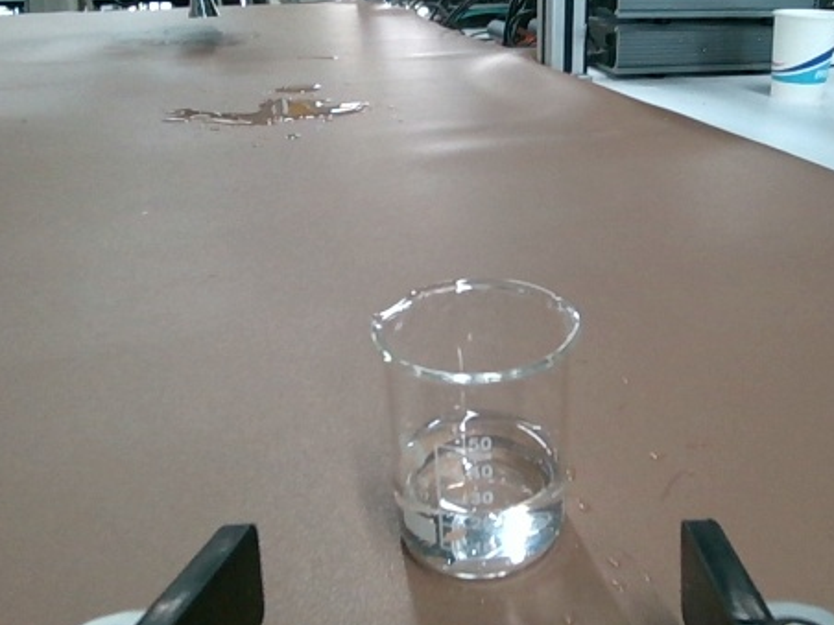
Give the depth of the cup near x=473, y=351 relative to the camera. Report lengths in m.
0.19 meters or so.
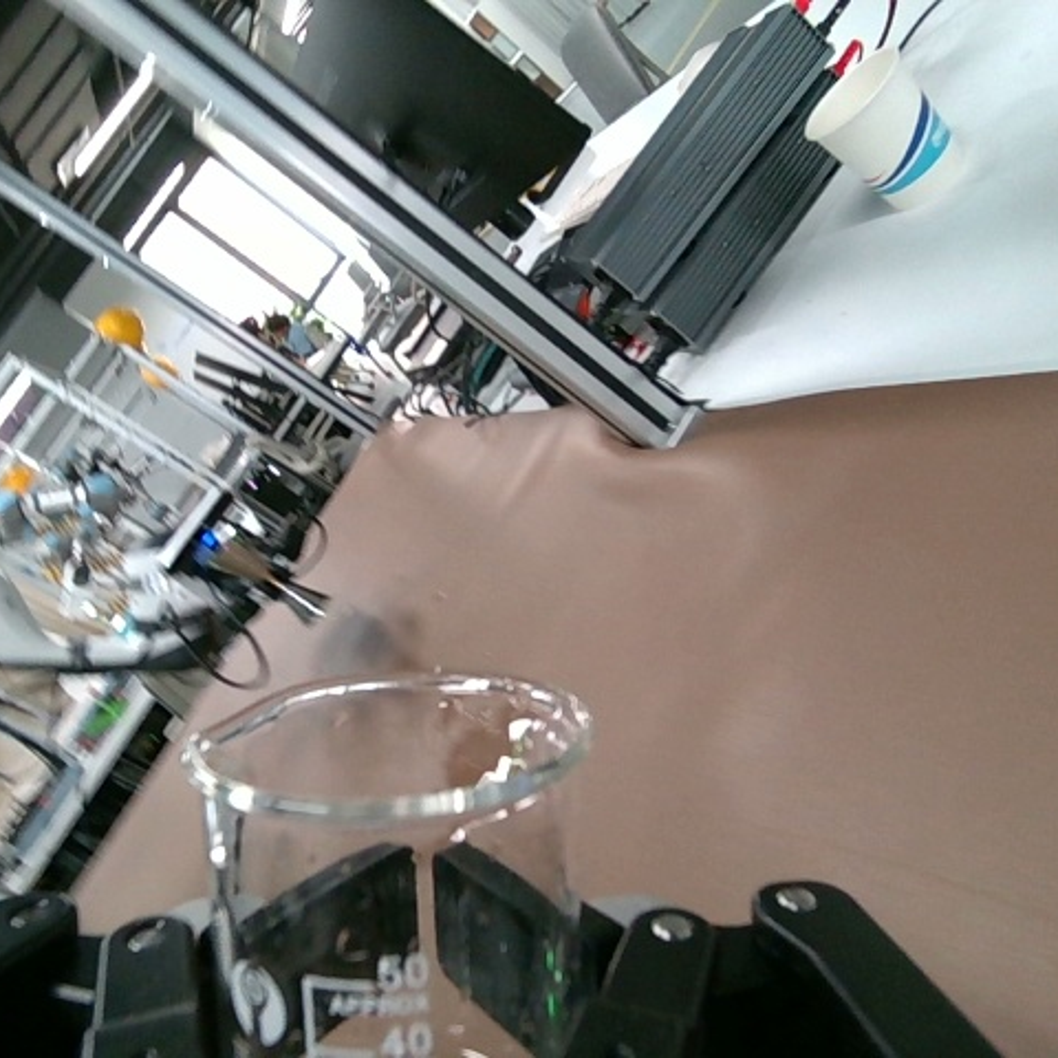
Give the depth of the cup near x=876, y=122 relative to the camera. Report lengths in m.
0.53 meters or so.
